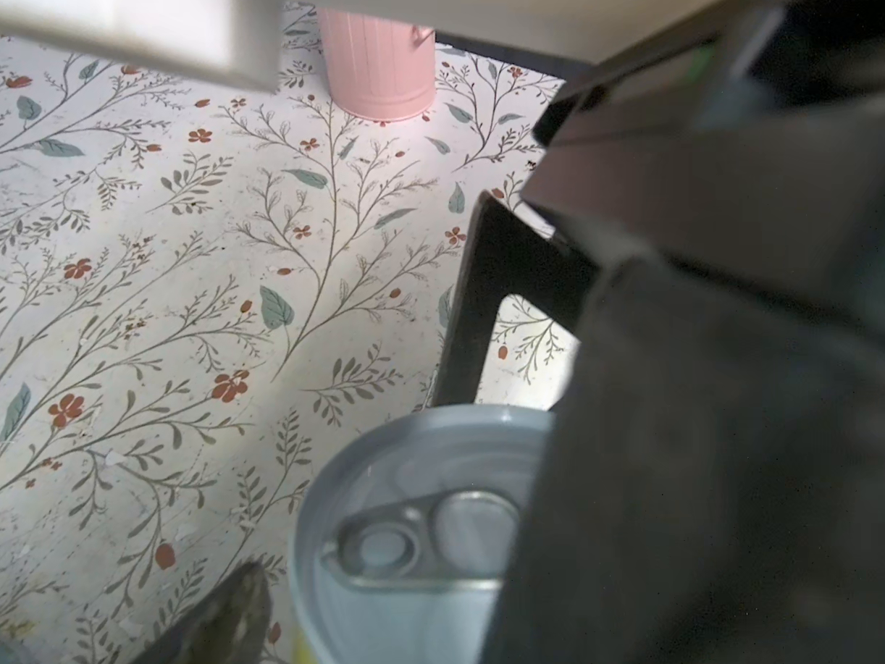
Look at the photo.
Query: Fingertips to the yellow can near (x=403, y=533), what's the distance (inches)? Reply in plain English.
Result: The gap from the gripper tips to the yellow can near (x=403, y=533) is around 1.2 inches.
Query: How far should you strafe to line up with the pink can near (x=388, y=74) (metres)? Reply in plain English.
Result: The horizontal offset in the image from the tool tip to the pink can near (x=388, y=74) is 0.087 metres to the left.
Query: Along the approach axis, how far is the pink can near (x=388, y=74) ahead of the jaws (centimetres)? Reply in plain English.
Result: The remaining forward travel before the fingers are even with the pink can near (x=388, y=74) is 35.3 centimetres.
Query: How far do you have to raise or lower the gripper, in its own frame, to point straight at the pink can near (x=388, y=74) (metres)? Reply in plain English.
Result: The TCP, moving up or down in the gripper frame to center on the pink can near (x=388, y=74), needs to go 0.069 metres up.
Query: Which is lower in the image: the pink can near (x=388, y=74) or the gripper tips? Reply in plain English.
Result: The gripper tips are lower in the image.
